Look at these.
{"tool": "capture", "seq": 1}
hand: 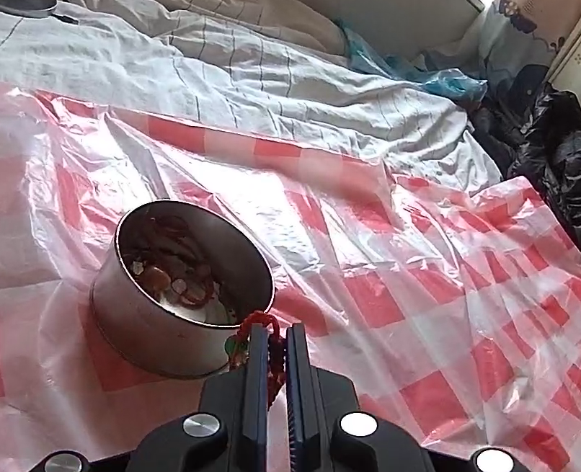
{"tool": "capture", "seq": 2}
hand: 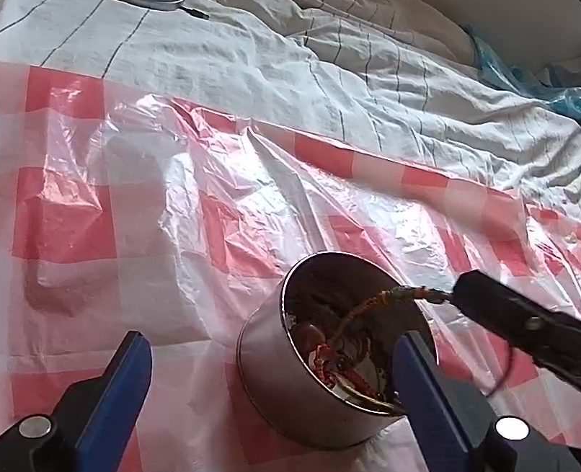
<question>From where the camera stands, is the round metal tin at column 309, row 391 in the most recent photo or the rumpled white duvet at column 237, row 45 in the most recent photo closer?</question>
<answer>the round metal tin</answer>
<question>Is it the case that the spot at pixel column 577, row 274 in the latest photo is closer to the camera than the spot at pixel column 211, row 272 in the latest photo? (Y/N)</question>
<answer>N</answer>
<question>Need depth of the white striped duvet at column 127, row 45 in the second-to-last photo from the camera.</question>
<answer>0.535 meters</answer>
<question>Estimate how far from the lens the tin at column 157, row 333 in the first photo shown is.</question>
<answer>0.211 meters</answer>
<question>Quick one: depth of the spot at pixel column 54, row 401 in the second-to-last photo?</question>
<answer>0.174 meters</answer>
